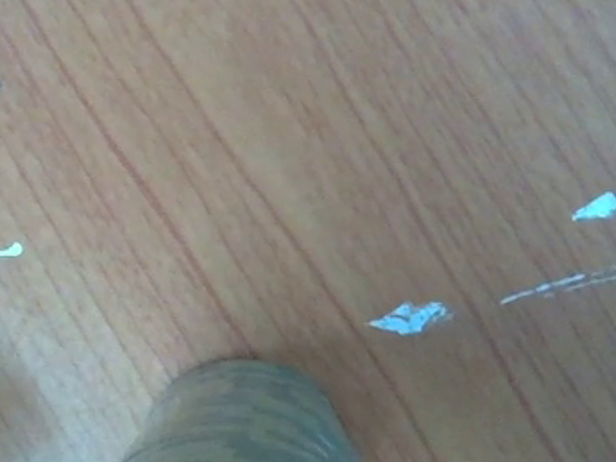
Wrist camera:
Relative to the camera, pixel (376, 38) sits at a depth of 5.3 in.
The depth at pixel (258, 27) is 5.3 in.
The depth of pixel (461, 335) is 5.2 in.
In this image, the depth of pixel (536, 366) is roughly 5.2 in.
Pixel (317, 432) and pixel (205, 256) are 1.8 in apart.
The z-distance from the camera to pixel (532, 439) is 5.2 in.
